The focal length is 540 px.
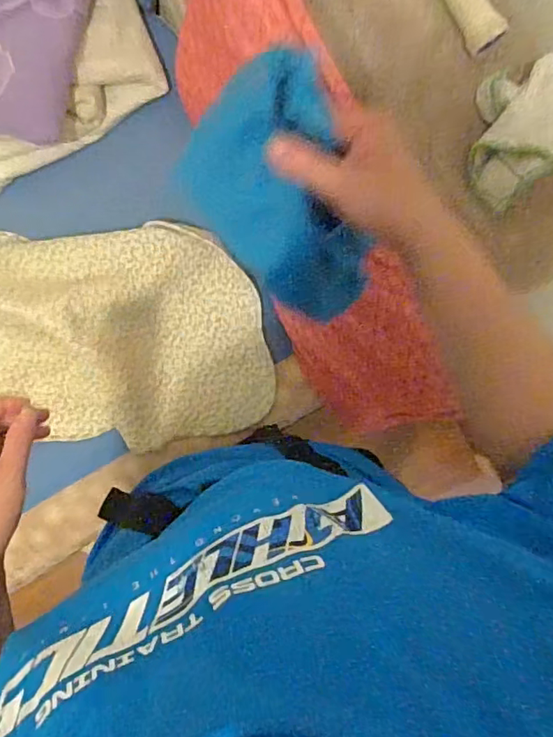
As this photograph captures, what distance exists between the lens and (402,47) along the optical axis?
59.3 centimetres

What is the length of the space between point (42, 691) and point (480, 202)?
557 millimetres

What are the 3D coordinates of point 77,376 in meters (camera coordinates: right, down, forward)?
(-0.325, 0.014, 0.854)

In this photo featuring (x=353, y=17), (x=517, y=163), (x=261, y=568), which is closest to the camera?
(x=261, y=568)

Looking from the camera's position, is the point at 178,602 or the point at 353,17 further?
the point at 353,17

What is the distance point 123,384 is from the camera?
0.810m

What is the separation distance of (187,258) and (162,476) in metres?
0.447

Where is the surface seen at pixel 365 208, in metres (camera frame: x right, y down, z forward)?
(0.101, -0.184, 0.662)

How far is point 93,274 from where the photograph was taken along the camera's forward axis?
2.743ft

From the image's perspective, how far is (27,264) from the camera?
0.831m

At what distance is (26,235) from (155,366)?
0.329 metres

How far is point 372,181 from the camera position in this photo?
0.652m

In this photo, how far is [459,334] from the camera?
23.82 inches

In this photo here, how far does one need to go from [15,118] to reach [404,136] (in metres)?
0.521

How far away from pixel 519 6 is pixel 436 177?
0.565 feet

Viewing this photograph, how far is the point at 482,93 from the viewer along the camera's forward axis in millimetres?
570

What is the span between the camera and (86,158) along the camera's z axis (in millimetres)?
879

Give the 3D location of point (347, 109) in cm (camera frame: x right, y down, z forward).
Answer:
(7.6, -28.6, 63.8)

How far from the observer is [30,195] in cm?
88.6

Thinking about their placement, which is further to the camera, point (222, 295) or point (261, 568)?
point (222, 295)

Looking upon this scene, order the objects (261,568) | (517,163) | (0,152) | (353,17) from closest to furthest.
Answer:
(261,568), (517,163), (353,17), (0,152)

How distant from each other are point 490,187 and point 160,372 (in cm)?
53.5

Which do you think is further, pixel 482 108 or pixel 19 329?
pixel 19 329
